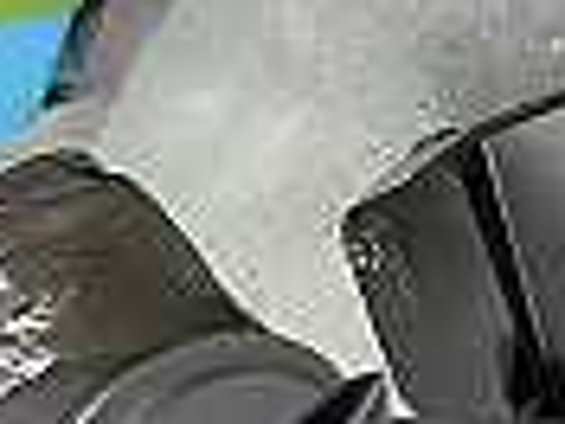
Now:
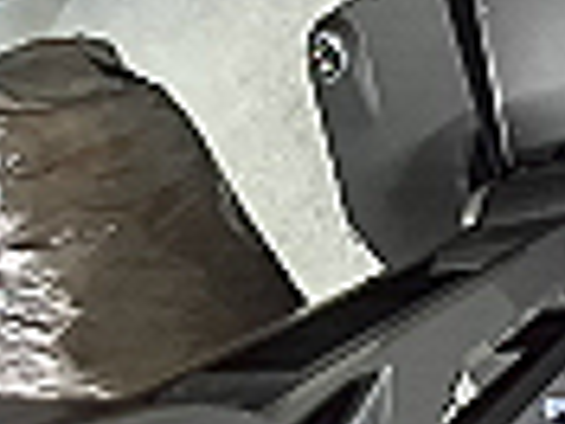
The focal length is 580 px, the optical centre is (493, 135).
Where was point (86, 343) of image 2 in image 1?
out of view
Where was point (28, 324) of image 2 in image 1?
out of view
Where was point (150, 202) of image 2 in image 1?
out of view
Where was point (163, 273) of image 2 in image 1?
out of view
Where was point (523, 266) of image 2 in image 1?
out of view
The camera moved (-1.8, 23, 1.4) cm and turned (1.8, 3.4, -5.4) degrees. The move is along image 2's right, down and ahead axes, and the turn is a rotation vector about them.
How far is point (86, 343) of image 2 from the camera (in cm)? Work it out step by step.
Same point in image 1: out of view, so can't triangulate
Estimated depth: about 30.3 cm
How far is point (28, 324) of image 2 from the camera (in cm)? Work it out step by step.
Same point in image 1: out of view, so can't triangulate
Estimated depth: about 29.9 cm
